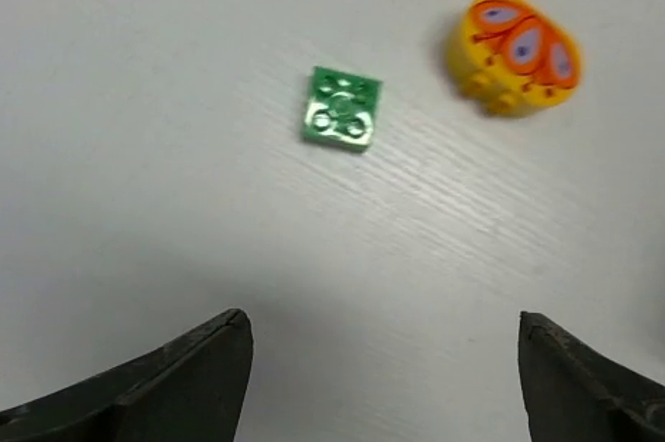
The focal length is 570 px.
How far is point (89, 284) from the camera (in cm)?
26.3
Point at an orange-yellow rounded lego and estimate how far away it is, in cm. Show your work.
Pixel: (514, 60)
Endpoints: (460, 21), (564, 100)
Apparent size = √((564 - 460)² + (100 - 21)²) = 131 px
Real size ≈ 6.1 cm
Depth = focal length × real size / apparent size = 570 × 6.1 / 131 = 26.5 cm
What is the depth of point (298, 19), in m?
0.270
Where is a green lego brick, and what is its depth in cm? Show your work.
Pixel: (342, 98)
Endpoints: (333, 144), (349, 74)
Apparent size = √((349 - 333)² + (144 - 74)²) = 72 px
Real size ≈ 3.3 cm
Depth = focal length × real size / apparent size = 570 × 3.3 / 72 = 26.1 cm
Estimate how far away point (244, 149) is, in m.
0.271
